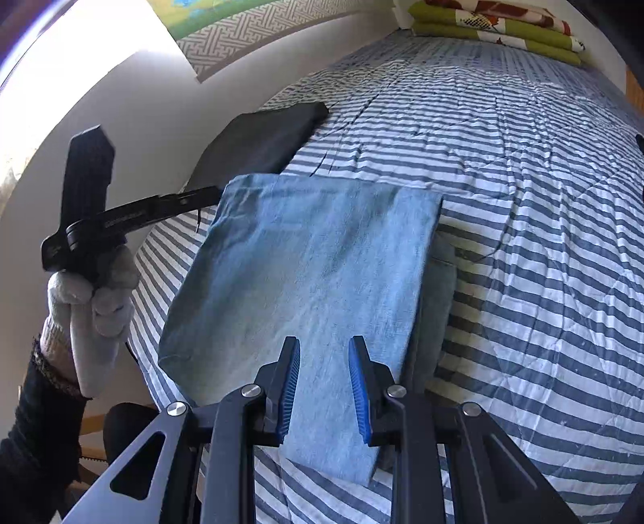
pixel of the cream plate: not found
